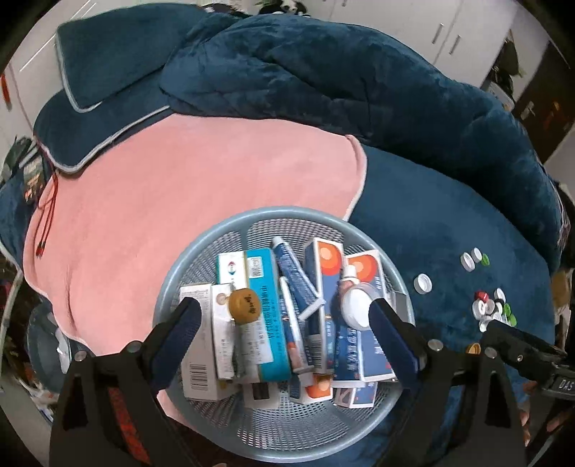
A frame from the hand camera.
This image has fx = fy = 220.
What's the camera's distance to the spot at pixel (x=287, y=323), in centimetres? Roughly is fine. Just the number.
18
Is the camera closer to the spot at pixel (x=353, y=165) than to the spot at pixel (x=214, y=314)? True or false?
False
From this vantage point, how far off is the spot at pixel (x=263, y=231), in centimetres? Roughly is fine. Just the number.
23
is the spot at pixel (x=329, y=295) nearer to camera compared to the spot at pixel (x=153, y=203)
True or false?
True
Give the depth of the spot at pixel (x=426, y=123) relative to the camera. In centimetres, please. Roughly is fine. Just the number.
39
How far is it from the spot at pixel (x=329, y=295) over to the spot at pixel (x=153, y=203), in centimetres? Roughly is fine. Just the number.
28
